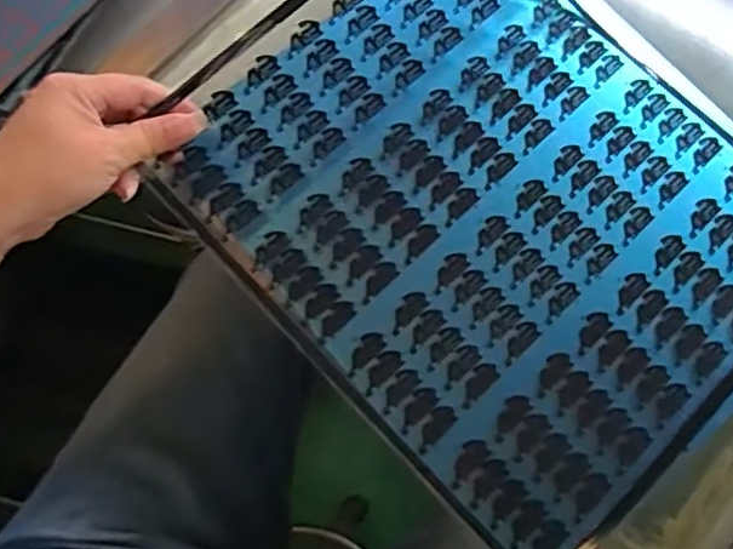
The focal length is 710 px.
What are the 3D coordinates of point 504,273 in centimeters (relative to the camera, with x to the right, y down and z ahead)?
(8.9, -0.1, 44.3)

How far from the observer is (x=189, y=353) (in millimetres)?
567

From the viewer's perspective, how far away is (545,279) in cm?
43.8

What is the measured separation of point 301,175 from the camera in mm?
466

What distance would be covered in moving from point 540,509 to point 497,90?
0.269m

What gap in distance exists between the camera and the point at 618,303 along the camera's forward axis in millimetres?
428

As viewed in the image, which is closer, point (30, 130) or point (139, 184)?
point (30, 130)

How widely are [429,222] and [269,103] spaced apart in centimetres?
12.9

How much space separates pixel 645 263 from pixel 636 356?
0.060m

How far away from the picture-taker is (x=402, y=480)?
114.2 centimetres

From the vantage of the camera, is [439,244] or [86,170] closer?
[86,170]

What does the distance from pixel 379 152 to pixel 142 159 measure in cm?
14.3

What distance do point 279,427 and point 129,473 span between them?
11.8 cm

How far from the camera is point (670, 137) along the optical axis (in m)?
0.449

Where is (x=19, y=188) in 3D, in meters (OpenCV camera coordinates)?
(-0.175, -0.046, 0.396)

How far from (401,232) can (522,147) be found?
100 millimetres

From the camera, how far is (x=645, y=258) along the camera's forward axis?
432 millimetres

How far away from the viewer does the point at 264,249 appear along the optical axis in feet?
1.509

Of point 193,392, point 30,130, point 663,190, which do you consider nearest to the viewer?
point 30,130

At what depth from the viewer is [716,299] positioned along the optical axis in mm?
420

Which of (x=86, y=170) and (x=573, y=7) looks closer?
(x=86, y=170)

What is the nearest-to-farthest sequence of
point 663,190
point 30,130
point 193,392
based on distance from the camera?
point 30,130 < point 663,190 < point 193,392

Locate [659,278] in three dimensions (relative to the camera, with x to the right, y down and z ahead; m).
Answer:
(0.186, 0.003, 0.428)
